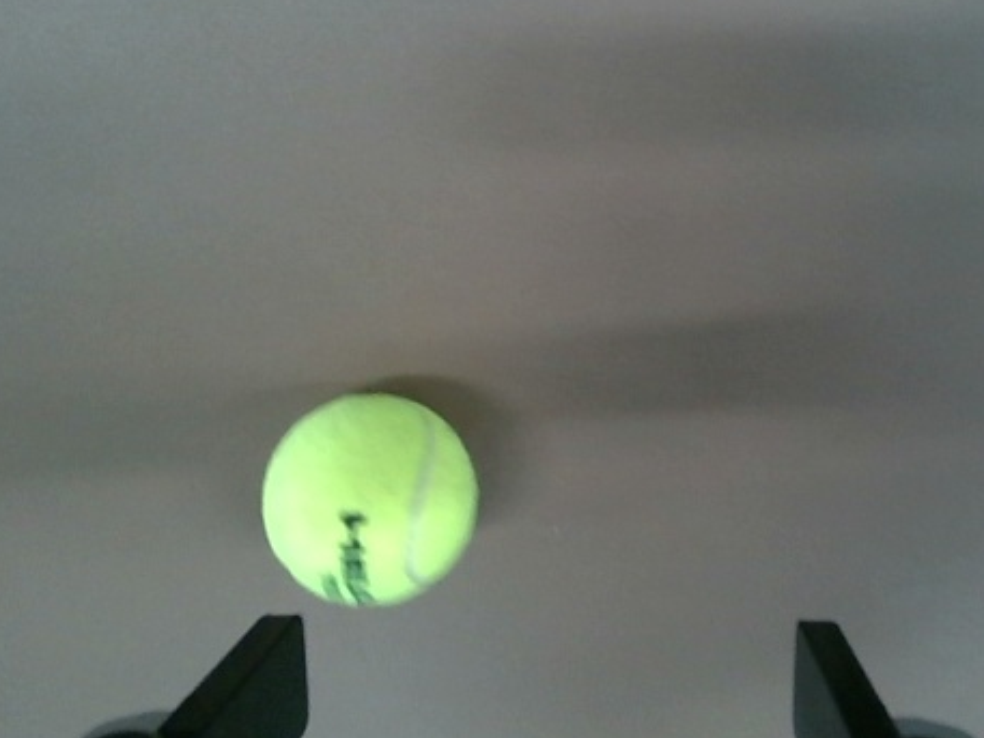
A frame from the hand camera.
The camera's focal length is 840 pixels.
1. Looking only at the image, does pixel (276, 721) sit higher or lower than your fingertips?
lower
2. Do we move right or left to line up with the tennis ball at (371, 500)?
left
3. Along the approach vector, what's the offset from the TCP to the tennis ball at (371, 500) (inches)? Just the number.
3.1
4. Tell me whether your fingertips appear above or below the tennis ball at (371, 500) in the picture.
below
